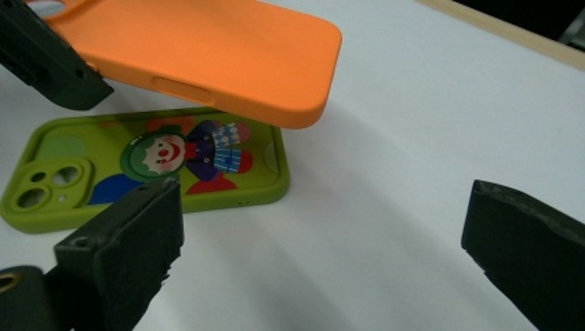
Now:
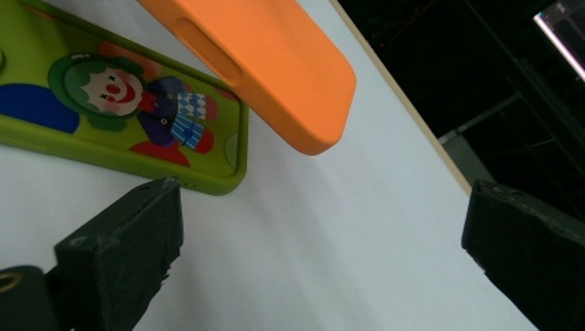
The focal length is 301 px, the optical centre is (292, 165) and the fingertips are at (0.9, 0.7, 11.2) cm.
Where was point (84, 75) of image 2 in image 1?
[142, 152]
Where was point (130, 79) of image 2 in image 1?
[173, 139]
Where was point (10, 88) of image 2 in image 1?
[101, 185]
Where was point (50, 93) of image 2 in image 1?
[124, 176]
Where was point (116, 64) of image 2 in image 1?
[161, 133]
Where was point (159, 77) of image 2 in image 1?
[194, 127]
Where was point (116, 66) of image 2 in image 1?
[161, 135]
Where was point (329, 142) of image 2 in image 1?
[314, 108]
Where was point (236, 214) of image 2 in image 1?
[291, 215]
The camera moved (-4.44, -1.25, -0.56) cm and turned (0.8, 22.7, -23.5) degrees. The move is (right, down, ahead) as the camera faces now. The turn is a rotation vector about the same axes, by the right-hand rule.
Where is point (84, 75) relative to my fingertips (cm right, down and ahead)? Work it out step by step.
Same point in image 1: (142, 152)
Lens distortion: small
Corrected for the turn = (142, 152) rotated by (-0.8, -22.7, 23.5) degrees = (-25, 43)
Parallax in x = -25 − 84 = -109 px
Pixels from centre = -25 − 292 = -317 px
Depth = (focal length × move right − pixels from centre × move ahead) ÷ parallax = (301 × (-4.44) − (-317) × (-0.56)) ÷ (-109) = (-1336.44 − 177.52) ÷ (-109) = -1513.96 ÷ (-109) = 13.9 cm
Right of the camera = (x − centre x) × depth ÷ focal length = (84 − 292) × 13.9 ÷ 301 = -9.6 cm
Down from the camera = (y − centre y) × depth ÷ focal length = (75 − 165) × 13.9 ÷ 301 = -4.2 cm
From the fingertips = (right, down, depth) − fingertips = (-9.6, -4.2, 13.9) − (0.9, 0.7, 11.2) = (-10.5, -4.9, 2.7) cm
Between the fingers? no
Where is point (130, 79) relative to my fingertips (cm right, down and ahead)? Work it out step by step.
Same point in image 1: (173, 139)
Lens distortion: small
Corrected for the turn = (173, 139) rotated by (-0.8, -22.7, 23.5) degrees = (32, 50)
Parallax in x = 32 − 130 = -98 px
Pixels from centre = 32 − 292 = -260 px
Depth = (focal length × move right − pixels from centre × move ahead) ÷ parallax = (301 × (-4.44) − (-260) × (-0.56)) ÷ (-98) = (-1336.44 − 145.6) ÷ (-98) = -1482.04 ÷ (-98) = 15.1 cm
Right of the camera = (x − centre x) × depth ÷ focal length = (130 − 292) × 15.1 ÷ 301 = -8.1 cm
Down from the camera = (y − centre y) × depth ÷ focal length = (79 − 165) × 15.1 ÷ 301 = -4.3 cm
From the fingertips = (right, down, depth) − fingertips = (-8.1, -4.3, 15.1) − (0.9, 0.7, 11.2) = (-9.0, -5.0, 3.9) cm
Between the fingers? no
